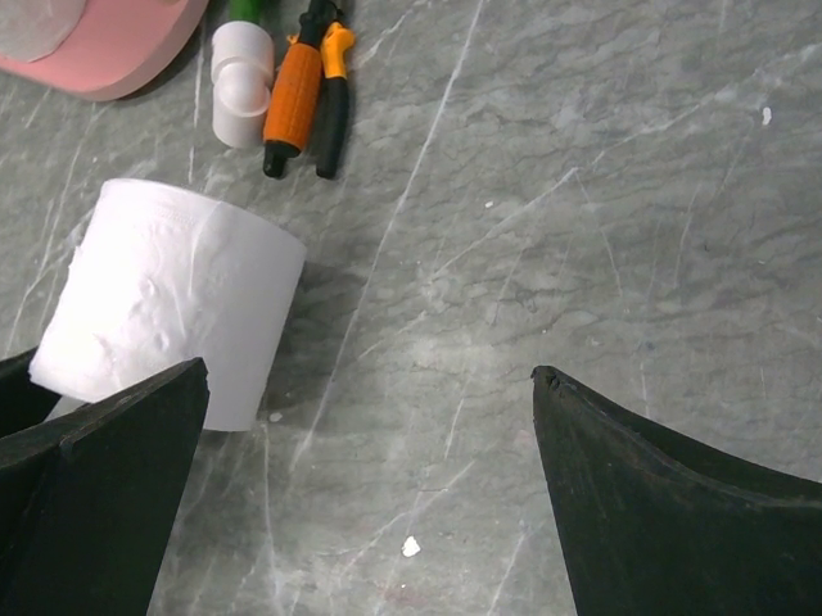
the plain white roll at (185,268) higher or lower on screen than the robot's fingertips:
higher
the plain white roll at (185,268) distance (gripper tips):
13 cm
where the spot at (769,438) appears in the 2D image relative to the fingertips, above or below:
below
